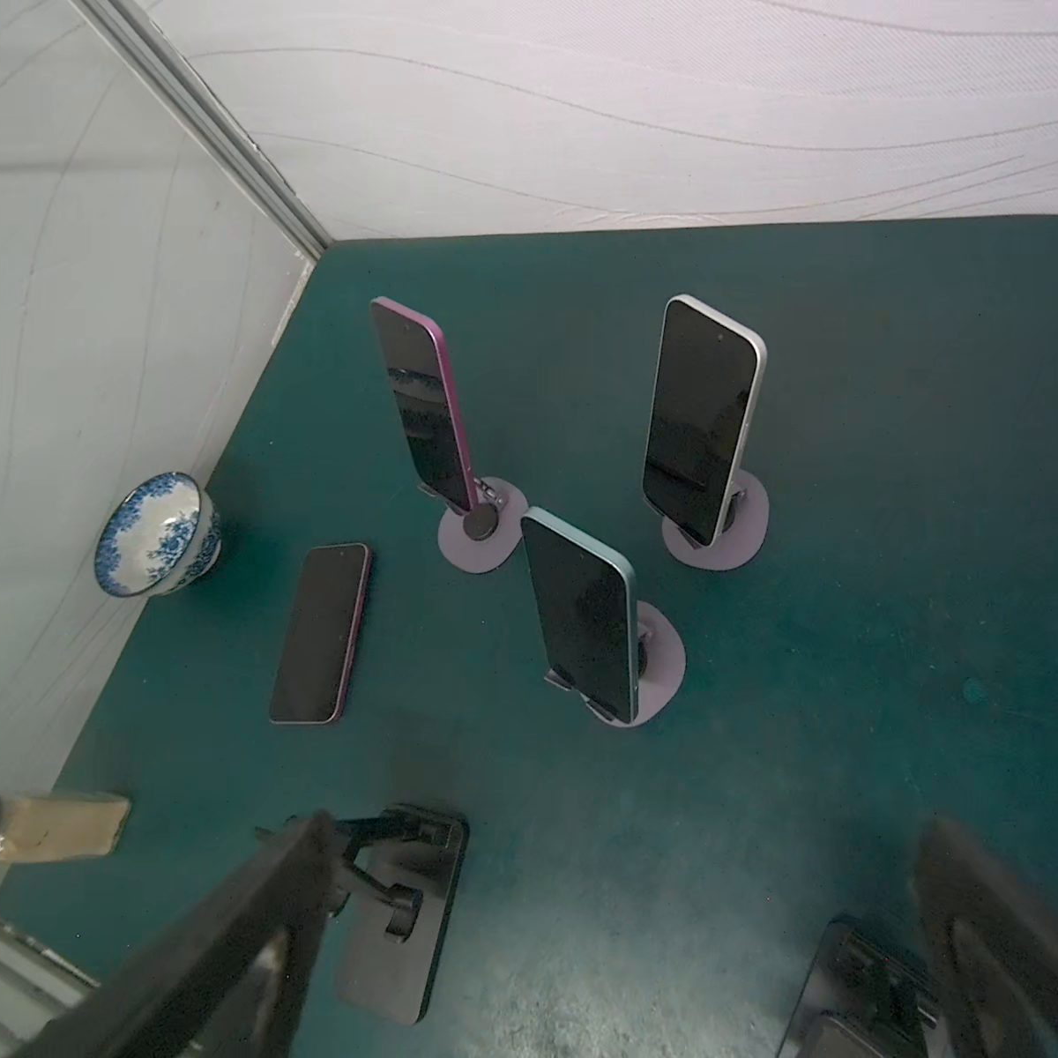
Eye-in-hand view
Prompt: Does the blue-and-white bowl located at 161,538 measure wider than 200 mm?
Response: nope

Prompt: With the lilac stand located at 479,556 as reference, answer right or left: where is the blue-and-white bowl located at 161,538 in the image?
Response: left

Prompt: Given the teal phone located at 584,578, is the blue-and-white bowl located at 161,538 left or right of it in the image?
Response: left

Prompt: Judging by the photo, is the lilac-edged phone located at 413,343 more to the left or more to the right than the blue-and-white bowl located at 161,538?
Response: right

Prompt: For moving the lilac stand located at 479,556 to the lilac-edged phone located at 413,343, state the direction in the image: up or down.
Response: up

